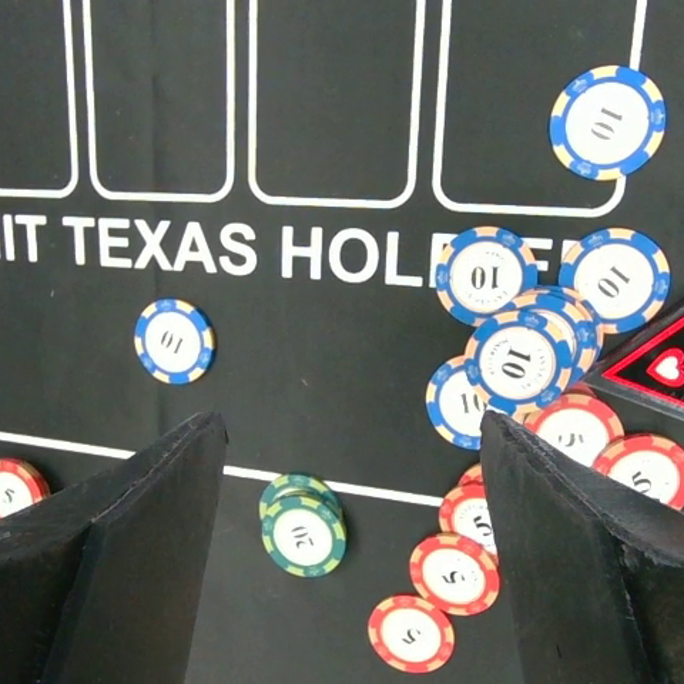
Query: Width across the blue-rimmed chip at pixel (173,331), please. Give it in m.
Result: 0.040
Query: Report the depth value at the blue-rimmed chip at pixel (173,331). Give it in m.
Result: 0.284
